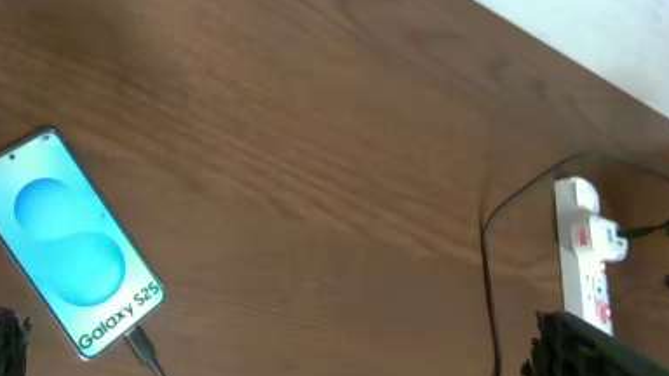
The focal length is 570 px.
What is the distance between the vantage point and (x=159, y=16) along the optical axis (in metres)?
0.452

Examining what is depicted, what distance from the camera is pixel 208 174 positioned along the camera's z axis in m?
0.450

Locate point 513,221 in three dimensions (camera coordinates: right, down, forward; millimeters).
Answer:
(203, 37, 682)

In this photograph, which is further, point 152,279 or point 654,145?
point 654,145

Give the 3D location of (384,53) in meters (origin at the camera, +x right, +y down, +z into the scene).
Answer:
(0.052, -0.147, 0.611)

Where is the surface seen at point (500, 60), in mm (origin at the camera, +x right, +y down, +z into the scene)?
(212, -167, 745)

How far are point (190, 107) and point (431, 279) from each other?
0.291 metres

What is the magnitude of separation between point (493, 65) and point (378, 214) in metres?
0.299

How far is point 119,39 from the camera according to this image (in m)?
0.425

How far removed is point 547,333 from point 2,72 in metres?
0.392

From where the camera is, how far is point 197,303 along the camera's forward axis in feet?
1.389

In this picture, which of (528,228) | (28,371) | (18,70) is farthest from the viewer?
(528,228)

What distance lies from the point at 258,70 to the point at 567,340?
0.446 m

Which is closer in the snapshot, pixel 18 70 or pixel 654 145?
pixel 18 70

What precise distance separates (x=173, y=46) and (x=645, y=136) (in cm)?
79.6

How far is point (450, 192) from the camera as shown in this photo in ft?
2.055

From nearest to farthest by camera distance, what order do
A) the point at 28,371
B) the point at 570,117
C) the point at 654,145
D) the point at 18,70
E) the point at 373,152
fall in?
the point at 28,371 → the point at 18,70 → the point at 373,152 → the point at 570,117 → the point at 654,145

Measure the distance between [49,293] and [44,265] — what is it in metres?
0.018

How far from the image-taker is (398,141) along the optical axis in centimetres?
59.4

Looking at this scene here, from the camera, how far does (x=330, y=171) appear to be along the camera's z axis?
20.84 inches

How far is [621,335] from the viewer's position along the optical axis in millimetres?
764

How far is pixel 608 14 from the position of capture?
76.1 centimetres

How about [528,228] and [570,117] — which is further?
[570,117]
